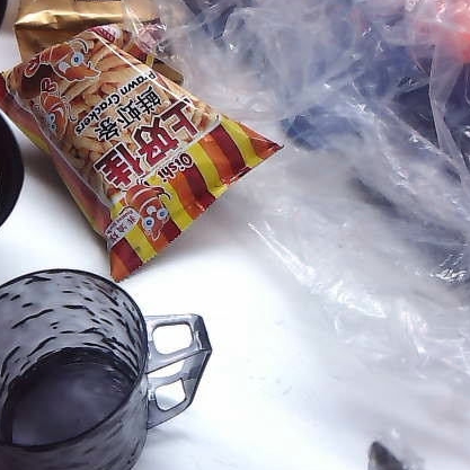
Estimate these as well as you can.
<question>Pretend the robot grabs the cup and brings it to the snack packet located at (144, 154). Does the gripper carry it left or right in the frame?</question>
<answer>right</answer>
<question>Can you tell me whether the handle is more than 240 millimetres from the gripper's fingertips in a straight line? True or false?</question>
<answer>false</answer>
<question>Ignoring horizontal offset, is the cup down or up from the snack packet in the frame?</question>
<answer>down</answer>
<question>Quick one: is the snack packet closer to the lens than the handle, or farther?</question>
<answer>farther</answer>
